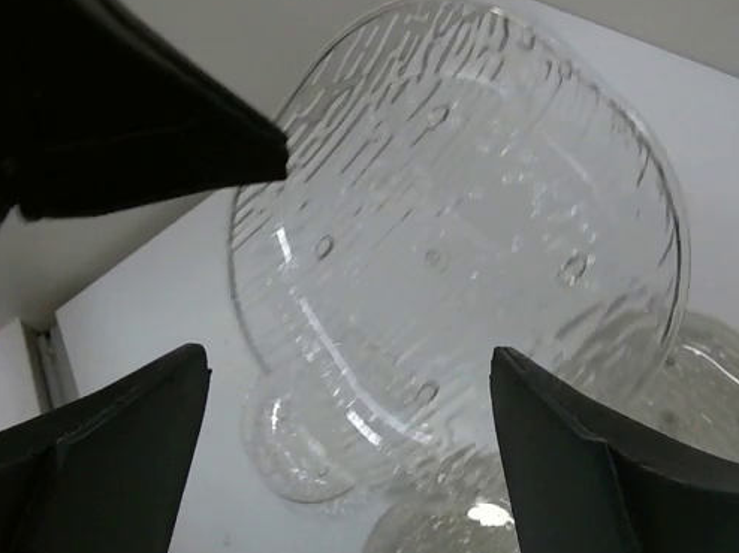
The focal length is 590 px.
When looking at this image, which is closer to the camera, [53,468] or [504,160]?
[53,468]

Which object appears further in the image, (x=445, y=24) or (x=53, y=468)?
(x=445, y=24)

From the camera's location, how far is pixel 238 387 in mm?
545

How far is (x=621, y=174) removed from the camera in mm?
141

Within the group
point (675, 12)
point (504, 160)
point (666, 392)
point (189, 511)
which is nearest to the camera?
point (504, 160)

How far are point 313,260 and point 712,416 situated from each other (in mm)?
327

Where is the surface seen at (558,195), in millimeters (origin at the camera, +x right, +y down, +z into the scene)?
(49, -21, 153)

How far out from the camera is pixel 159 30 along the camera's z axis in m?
0.608

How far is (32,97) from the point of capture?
167mm

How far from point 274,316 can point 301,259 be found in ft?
0.076

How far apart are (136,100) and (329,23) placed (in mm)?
578

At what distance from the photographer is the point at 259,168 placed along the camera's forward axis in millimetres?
208

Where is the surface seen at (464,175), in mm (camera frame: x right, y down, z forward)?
(28, -30, 173)

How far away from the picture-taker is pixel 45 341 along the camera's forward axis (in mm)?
694

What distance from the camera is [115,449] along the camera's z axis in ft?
0.314

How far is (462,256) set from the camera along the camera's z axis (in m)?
0.173

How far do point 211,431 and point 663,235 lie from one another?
1.539 ft
